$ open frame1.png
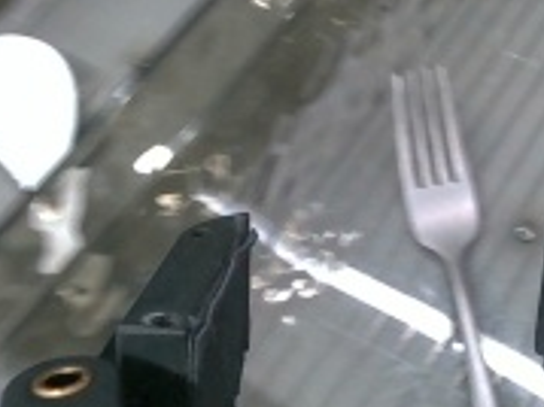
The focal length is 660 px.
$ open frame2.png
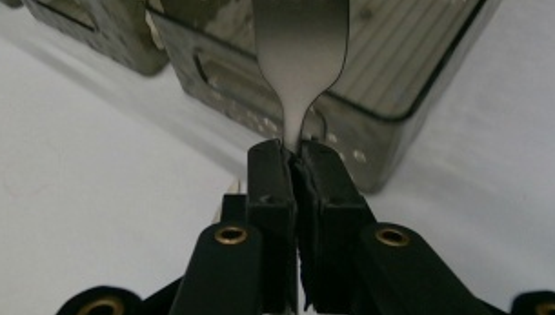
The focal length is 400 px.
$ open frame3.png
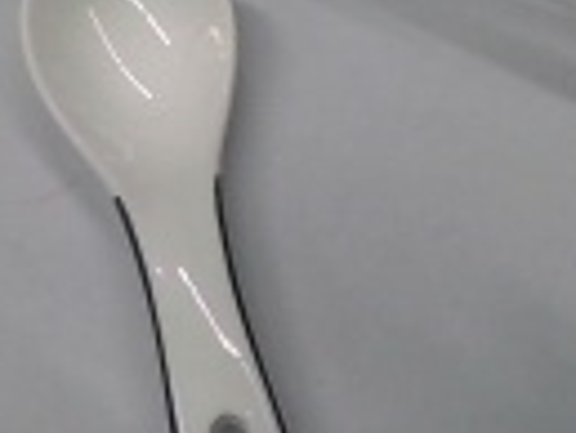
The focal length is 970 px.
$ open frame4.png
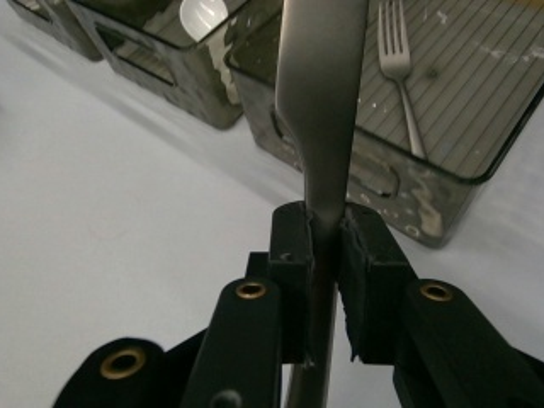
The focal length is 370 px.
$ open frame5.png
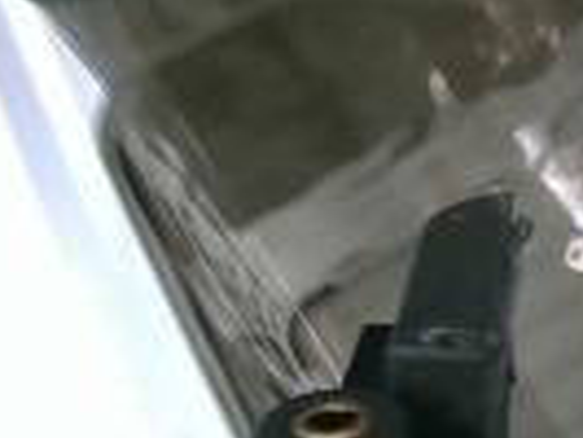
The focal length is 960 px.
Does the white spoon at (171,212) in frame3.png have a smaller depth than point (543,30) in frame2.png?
Yep

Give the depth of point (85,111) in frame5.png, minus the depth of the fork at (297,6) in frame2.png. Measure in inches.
5.5 in

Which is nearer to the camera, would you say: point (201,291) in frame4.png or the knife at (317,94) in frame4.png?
The knife at (317,94) in frame4.png

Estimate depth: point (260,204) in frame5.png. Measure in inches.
8.0 in

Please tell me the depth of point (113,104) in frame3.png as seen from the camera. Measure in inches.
7.7 in

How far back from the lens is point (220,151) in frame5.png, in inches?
7.1 in

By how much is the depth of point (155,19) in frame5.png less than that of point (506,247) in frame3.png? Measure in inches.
1.0 in

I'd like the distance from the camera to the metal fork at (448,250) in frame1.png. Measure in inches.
8.5 in

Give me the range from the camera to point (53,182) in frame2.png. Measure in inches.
9.6 in

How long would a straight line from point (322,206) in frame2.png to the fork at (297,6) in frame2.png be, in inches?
1.9 in

